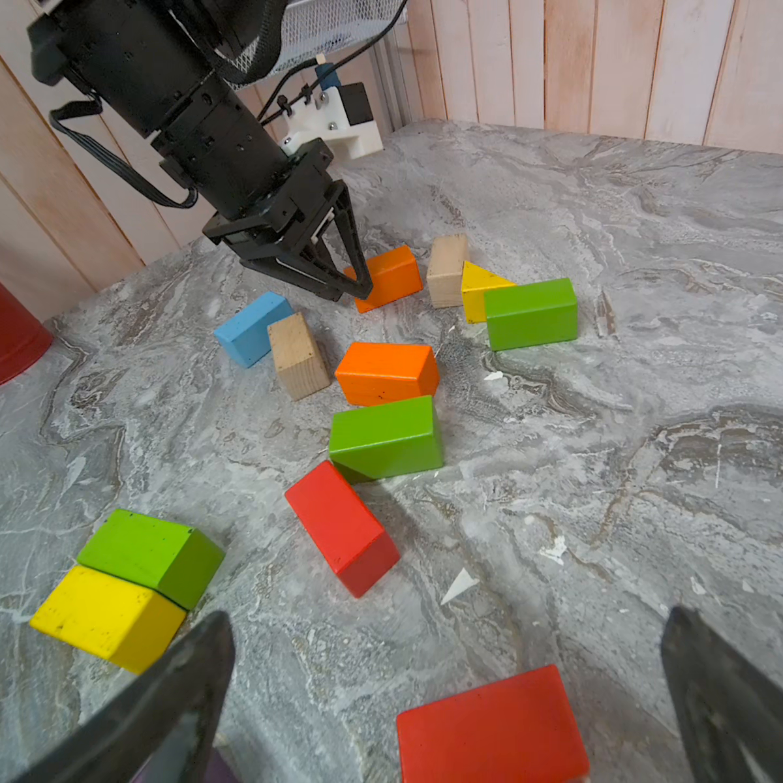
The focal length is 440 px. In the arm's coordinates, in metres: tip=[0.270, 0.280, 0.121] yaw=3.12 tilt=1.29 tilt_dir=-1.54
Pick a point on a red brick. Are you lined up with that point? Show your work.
Red brick: pixel (491, 725)
Spot straight below the gripper: (498, 726)
Error right in the image ≈ -0.003 m
Error up in the image ≈ 0.000 m
Image right, in the arm's axes = (cos(yaw), sin(yaw)) = (cos(3.12), sin(3.12)) = (-1.000, 0.022)
Image up, in the arm's axes = (-sin(yaw), cos(yaw)) = (-0.022, -1.000)
Move = error right × image right + error up × image up = -0.003 × (-1.000, 0.022) + 0.000 × (-0.022, -1.000) = (0.003, 0.000) m
Goal = tip + move = (0.270, 0.280) + (0.003, 0.000) = (0.273, 0.280) m
Length of the move = √(0.003² + 0.000²) = 0.003 m
Lined up (within 0.02 m)? 0.003 < 0.02, so yes
